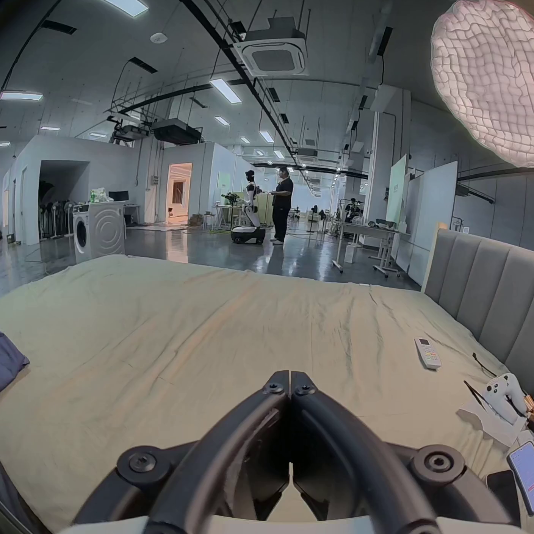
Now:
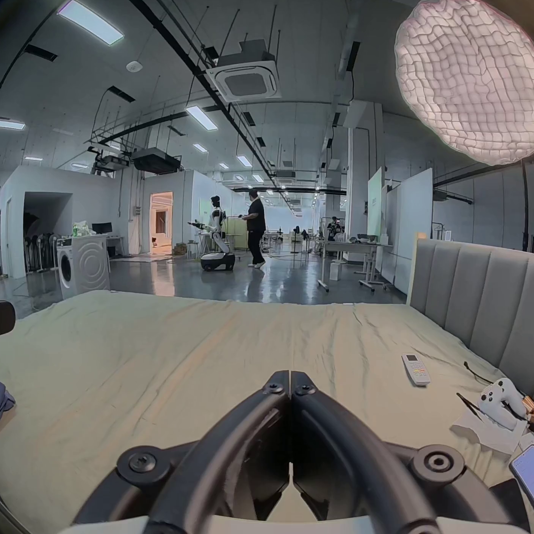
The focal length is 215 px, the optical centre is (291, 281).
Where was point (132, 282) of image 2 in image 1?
[147, 250]
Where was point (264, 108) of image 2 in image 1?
[290, 85]
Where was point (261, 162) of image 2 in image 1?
[283, 139]
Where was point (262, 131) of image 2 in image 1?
[286, 108]
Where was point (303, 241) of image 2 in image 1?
[320, 221]
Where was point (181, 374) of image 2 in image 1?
[200, 337]
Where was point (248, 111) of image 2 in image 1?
[274, 87]
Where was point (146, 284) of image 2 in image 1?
[160, 253]
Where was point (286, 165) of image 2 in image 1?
[309, 144]
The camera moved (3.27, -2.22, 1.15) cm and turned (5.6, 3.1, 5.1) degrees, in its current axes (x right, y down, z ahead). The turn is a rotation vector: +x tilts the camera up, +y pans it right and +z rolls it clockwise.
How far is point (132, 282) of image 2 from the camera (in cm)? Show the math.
Match in image 1: (147, 250)
Lens distortion: too large to triangulate
Depth ≈ 329.9 cm
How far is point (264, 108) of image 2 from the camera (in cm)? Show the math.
Match in image 1: (290, 85)
Lens distortion: too large to triangulate
Depth ≈ 519.2 cm
